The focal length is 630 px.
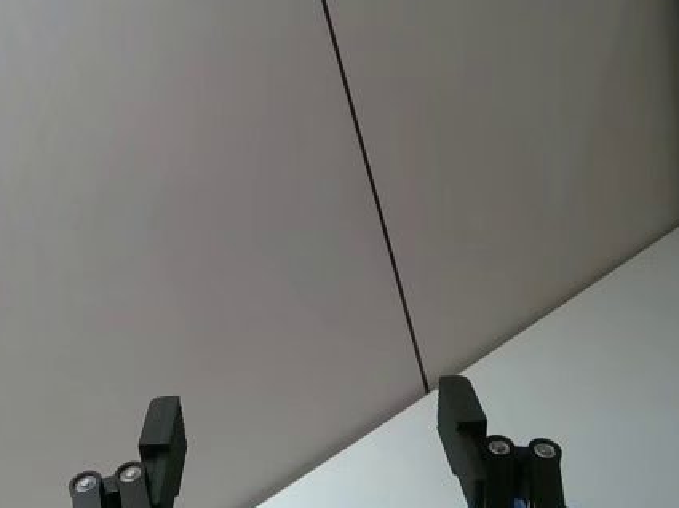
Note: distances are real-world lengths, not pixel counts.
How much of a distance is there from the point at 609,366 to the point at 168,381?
1.306 ft

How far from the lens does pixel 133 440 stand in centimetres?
47.9

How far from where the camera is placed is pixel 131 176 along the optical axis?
439 millimetres

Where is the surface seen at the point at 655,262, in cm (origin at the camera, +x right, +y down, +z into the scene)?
(36.2, 0.8, 75.3)

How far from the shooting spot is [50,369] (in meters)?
0.435

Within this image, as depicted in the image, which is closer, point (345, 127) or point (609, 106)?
point (345, 127)

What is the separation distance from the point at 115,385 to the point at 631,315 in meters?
0.508

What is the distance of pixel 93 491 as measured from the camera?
149mm

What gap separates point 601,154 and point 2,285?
0.611m

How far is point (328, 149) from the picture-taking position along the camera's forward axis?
522 millimetres

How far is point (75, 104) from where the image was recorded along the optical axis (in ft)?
1.340

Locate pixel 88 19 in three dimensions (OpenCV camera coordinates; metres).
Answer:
(-0.170, -0.158, 0.402)

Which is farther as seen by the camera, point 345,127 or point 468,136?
point 468,136

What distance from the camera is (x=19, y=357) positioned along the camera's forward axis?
422mm

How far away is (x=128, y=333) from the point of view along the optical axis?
1.511 feet

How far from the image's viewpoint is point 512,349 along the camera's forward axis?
2.173 ft

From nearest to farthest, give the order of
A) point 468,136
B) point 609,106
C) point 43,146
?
point 43,146 → point 468,136 → point 609,106

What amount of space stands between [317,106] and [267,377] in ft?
0.751

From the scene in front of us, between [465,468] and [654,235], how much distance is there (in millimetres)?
725

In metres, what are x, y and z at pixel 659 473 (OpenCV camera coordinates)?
(0.231, 0.158, 0.490)

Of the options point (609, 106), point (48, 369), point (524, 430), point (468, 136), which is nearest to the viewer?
point (48, 369)

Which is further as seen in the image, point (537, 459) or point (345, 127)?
point (345, 127)

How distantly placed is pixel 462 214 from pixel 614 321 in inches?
7.85
